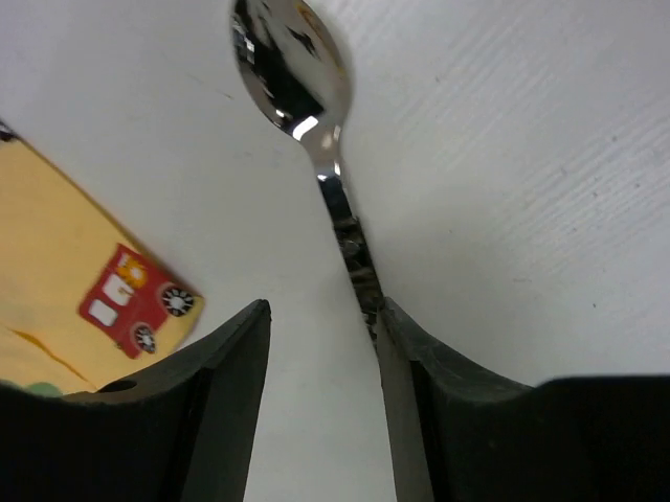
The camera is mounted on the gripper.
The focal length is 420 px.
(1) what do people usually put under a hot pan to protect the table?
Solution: a trivet
(2) What is the true 3D distance from pixel x=498, y=270 to the metal spoon at x=293, y=72 in metres?
Solution: 0.125 m
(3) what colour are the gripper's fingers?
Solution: black
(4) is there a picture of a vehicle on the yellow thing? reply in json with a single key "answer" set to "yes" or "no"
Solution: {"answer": "yes"}
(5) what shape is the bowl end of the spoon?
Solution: oval
